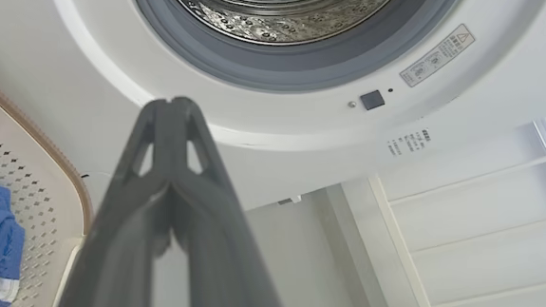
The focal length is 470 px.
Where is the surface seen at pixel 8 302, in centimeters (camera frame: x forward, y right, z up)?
(49.1, -28.7, -16.5)

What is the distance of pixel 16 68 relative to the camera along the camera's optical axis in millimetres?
506

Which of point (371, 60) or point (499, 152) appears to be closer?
point (371, 60)

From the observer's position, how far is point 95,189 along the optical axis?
64.5 cm

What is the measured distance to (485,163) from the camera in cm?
176.2

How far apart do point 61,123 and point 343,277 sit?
4.839 ft

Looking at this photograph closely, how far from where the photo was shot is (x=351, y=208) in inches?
76.45

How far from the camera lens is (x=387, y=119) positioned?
1.914 ft

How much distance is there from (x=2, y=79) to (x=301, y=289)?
1158 millimetres

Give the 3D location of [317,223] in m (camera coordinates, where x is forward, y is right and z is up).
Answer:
(1.852, 0.153, -0.256)

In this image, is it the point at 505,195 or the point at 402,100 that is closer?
the point at 402,100

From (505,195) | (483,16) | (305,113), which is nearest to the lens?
(483,16)

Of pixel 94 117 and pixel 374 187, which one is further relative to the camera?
pixel 374 187

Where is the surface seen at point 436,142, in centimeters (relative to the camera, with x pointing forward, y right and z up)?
(59.0, 18.7, 1.6)

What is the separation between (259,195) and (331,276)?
1.209 m

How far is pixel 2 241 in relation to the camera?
503 mm

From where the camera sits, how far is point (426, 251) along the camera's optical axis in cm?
179.9

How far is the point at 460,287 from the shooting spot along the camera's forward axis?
1723 millimetres

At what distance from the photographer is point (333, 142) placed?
1.962 ft

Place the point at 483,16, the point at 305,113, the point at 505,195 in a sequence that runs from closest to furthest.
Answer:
the point at 483,16 < the point at 305,113 < the point at 505,195

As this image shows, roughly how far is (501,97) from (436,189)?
1.338m

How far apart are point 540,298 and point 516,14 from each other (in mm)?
1367

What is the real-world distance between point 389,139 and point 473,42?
0.142m
